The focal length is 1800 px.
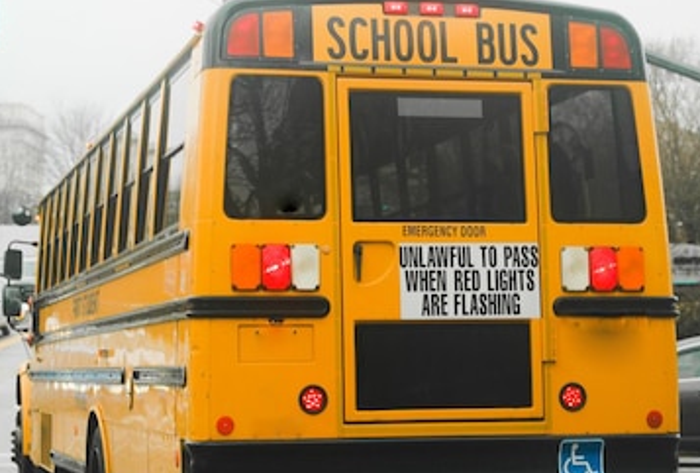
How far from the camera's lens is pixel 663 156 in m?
67.7

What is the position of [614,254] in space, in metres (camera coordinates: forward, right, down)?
(9.18, 1.35, 0.09)

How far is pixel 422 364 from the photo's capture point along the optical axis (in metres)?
8.86

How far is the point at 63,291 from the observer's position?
48.0 ft

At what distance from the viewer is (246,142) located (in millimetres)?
8945

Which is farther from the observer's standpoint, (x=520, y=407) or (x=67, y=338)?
(x=67, y=338)

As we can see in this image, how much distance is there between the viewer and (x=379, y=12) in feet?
30.3

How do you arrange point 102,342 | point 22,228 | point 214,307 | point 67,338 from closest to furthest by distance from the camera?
1. point 214,307
2. point 102,342
3. point 67,338
4. point 22,228

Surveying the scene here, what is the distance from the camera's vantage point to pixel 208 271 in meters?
8.66

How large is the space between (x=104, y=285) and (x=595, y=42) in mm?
4076

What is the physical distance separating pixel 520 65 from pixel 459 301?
1302 mm

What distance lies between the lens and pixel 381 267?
8888 mm

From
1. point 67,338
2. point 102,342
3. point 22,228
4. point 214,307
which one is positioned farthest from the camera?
point 22,228

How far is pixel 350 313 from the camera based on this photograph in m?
8.78

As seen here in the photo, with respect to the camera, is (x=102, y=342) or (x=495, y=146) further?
(x=102, y=342)

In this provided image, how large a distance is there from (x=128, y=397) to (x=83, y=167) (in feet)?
11.4

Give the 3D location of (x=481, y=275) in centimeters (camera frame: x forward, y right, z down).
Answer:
(898, 66, 20)

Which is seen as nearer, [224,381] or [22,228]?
[224,381]

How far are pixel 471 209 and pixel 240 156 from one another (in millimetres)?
1195

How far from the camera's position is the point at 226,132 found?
8.92 meters

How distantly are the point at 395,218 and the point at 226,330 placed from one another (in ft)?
3.37

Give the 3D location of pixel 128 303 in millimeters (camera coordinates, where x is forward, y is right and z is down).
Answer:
(10824, -1330, 400)

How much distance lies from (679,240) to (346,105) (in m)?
61.2
